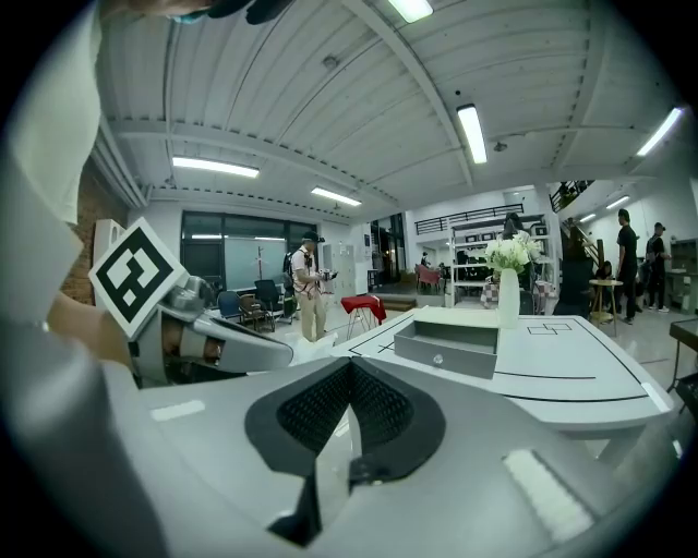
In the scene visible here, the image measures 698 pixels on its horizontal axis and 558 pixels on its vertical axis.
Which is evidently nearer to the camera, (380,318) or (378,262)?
(380,318)

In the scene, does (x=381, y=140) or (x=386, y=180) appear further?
(x=386, y=180)

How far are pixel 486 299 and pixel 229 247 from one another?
15.528 feet

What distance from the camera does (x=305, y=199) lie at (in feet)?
12.065

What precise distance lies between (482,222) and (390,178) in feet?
6.249

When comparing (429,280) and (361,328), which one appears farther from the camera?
(429,280)

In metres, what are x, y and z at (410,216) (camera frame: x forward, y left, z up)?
(5.591, -2.136, 2.187)

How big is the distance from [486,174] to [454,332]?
3778 mm

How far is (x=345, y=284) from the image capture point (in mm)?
4607

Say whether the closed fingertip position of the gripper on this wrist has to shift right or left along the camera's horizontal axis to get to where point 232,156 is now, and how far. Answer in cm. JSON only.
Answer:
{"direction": "left", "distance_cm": 170.9}

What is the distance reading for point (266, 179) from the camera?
8.369ft

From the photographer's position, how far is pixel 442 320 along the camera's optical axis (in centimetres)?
41.0

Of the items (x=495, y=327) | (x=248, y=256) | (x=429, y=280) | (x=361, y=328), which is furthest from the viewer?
(x=429, y=280)

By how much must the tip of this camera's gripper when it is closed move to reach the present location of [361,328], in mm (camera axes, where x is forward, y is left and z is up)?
(2573, -171, -823)

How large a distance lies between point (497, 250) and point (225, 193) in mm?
4141

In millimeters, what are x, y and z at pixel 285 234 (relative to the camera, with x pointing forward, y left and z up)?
(4139, 1774, 1111)

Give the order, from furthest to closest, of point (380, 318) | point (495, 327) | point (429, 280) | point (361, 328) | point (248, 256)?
point (429, 280)
point (248, 256)
point (361, 328)
point (380, 318)
point (495, 327)

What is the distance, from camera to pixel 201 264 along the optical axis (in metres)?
2.788

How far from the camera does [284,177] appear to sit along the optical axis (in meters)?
2.582

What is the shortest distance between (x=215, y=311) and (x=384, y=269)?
4805mm

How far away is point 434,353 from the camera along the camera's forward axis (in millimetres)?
329

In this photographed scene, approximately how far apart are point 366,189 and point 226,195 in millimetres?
2966

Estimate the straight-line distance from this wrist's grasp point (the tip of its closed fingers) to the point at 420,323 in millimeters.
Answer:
435

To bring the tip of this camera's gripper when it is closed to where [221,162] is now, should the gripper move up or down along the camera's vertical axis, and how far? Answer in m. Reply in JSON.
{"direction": "up", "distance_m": 1.512}

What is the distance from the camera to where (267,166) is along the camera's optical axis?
2.188 m

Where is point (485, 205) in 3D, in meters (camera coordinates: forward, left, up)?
(4.905, -5.054, 2.683)

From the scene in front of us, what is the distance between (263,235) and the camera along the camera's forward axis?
12.383 feet
